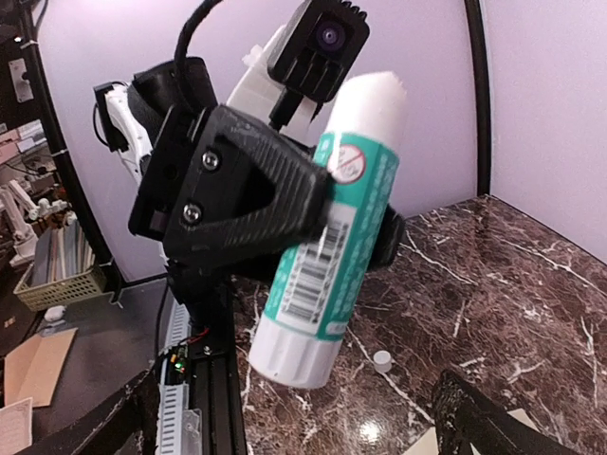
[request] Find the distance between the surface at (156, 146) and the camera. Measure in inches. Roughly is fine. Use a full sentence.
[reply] The surface at (156, 146) lies at roughly 5 inches from the camera.
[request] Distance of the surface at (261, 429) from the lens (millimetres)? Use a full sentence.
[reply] Looking through the camera, the surface at (261, 429) is about 356 millimetres away.
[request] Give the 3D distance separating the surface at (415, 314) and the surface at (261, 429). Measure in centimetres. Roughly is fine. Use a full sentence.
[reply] As the crow flies, the surface at (415, 314) to the surface at (261, 429) is 29 centimetres.
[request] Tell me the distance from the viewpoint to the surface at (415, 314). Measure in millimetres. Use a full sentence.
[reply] The camera is separated from the surface at (415, 314) by 484 millimetres.
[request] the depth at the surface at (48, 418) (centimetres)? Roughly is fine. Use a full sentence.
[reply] The camera sees the surface at (48, 418) at a depth of 38 centimetres.
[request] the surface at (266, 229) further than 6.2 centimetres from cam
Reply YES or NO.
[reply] YES
